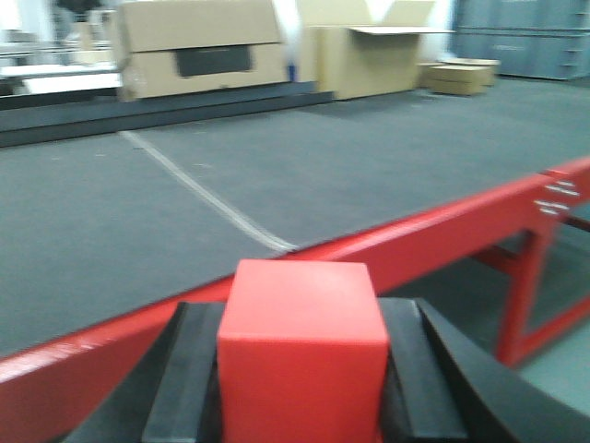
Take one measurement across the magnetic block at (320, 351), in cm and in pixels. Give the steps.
Actual span: about 4.1 cm
Endpoints: (218, 351), (387, 351)
Span in the image = 387 - 218 = 169 px
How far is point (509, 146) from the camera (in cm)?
114.3
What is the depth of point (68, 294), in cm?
57.4
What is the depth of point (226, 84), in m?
1.470
